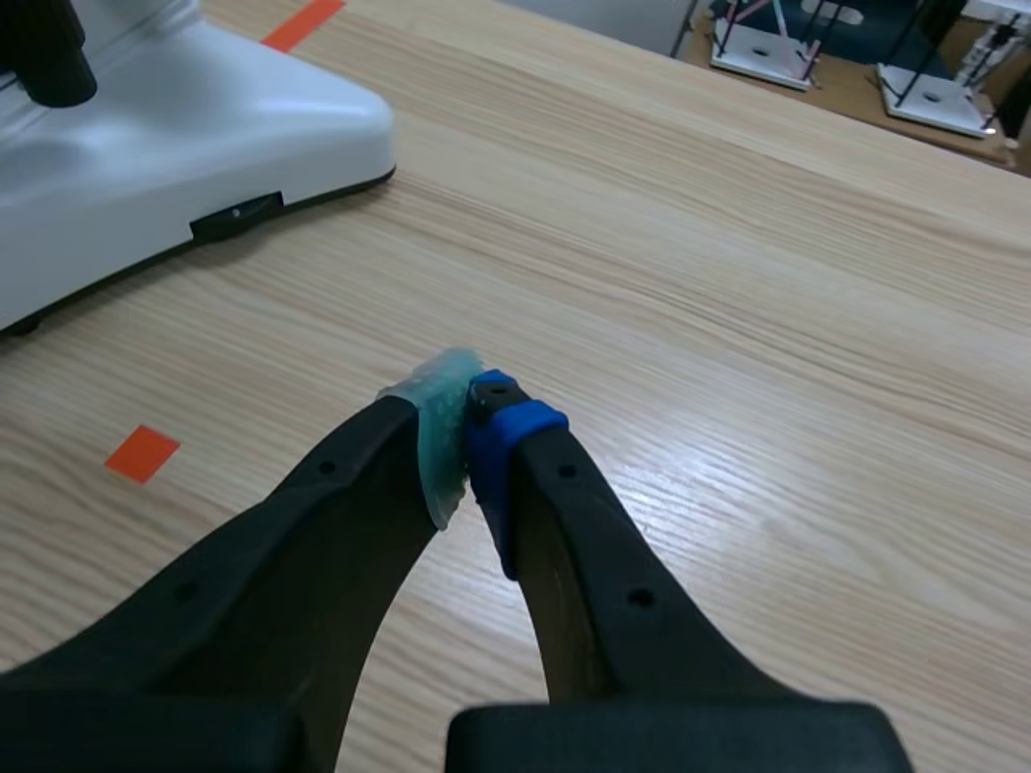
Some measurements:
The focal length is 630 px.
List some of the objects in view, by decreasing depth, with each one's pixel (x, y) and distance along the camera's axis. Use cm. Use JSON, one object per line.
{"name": "white metal plate", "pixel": [748, 52], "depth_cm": 98.4}
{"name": "white metal plate", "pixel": [941, 103], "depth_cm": 97.2}
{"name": "white microscope base", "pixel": [197, 129], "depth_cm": 26.3}
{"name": "orange tape piece", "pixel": [147, 450], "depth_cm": 24.1}

